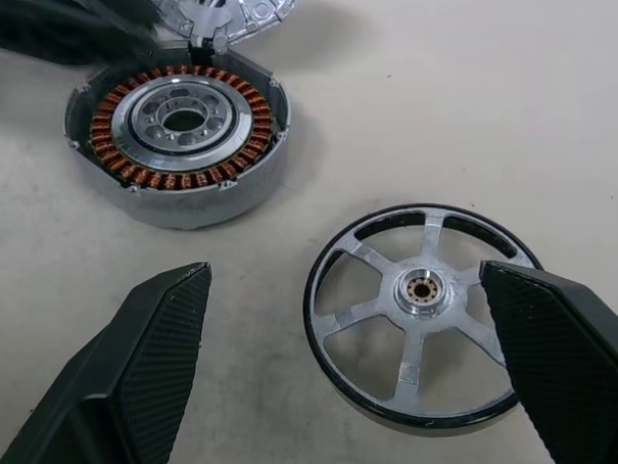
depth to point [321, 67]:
0.24 m.
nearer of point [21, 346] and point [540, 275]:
Point [540, 275].
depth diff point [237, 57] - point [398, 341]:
0.04 m.
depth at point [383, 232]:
0.18 m.
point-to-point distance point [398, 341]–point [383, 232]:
0.05 m.
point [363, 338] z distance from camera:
0.16 m.
